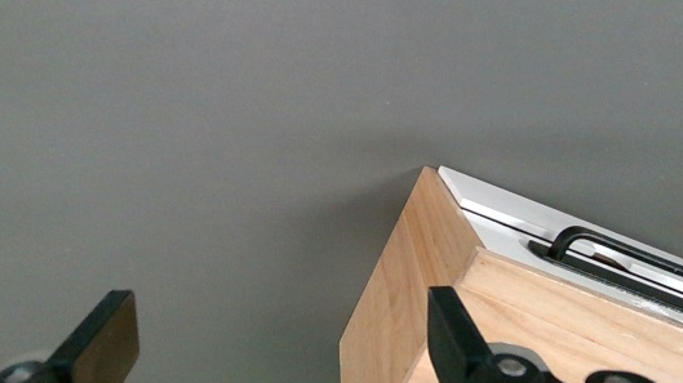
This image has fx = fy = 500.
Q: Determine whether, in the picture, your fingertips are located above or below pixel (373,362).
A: above
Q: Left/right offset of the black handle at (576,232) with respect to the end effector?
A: right 23.0 cm
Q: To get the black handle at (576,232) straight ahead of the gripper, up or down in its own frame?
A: down
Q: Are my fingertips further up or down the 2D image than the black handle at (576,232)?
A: down
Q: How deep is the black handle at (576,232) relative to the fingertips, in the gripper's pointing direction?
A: about 25.3 cm
